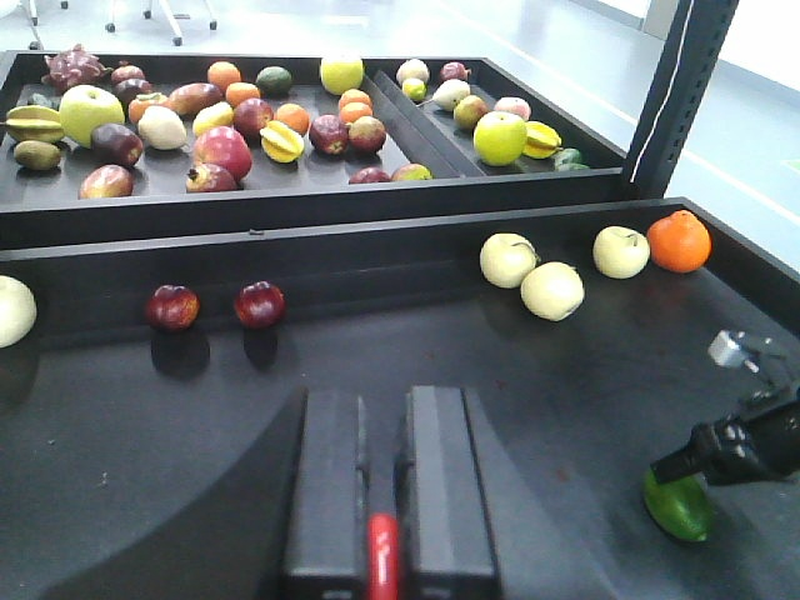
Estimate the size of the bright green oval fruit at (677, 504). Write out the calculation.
Physical size ≈ 5.2 cm
Opposite edges: (672, 534), (682, 479)
Apparent size = sqrt((682 - 672)^2 + (534 - 479)^2) = 56 px
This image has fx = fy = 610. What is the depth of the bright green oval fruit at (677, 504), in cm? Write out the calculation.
Depth = focal length * physical size / apparent size = 610 * 5.2 / 56 = 56.6 cm
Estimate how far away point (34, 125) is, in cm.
110.8
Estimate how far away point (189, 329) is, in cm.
77.8
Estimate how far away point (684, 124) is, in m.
0.988
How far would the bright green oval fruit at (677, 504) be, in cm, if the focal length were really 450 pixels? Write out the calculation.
Depth = focal length * physical size / apparent size = 450 * 5.2 / 56 = 41.8 cm
